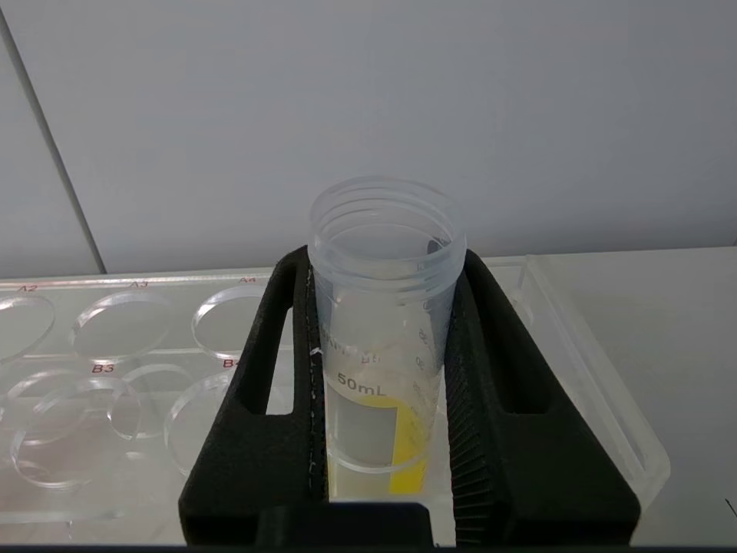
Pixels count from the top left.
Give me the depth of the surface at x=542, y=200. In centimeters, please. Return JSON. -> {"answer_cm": 29.6}
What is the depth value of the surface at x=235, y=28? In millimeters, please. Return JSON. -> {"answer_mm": 220}
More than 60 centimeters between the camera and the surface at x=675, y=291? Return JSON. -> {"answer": false}
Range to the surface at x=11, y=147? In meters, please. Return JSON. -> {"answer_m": 0.241}
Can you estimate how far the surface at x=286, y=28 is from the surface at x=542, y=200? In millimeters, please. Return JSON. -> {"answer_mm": 169}
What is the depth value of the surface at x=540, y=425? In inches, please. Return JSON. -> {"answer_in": 3.6}
